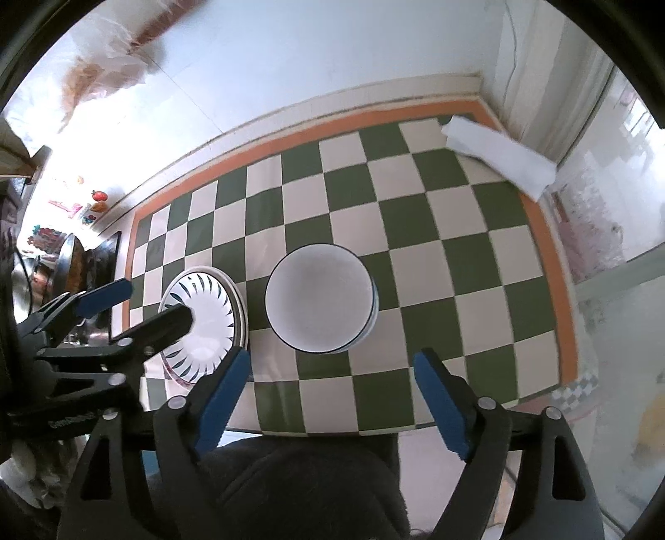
Estimate how far from the lens the folded white cloth @ <499, 158> is. Measure in m.
0.335 m
From the camera's point of view, is pixel <520, 188> more than 0.17 m away?
Yep
How far off is pixel <506, 380> from whoever took this picture in m?
0.283 m
Find the real distance, not the image one, between the folded white cloth @ <499, 158> and pixel <268, 105>. Measure in m.
0.462 m
Estimate the camera's range to pixel <268, 105>. Measure in m.
0.432 m
Report the depth value at pixel <234, 338>. Measure in m.
0.365 m
What's the camera's distance to pixel <301, 144> in m?
0.466 m
please estimate depth for pixel <460, 345>
Measure in m.
0.314 m
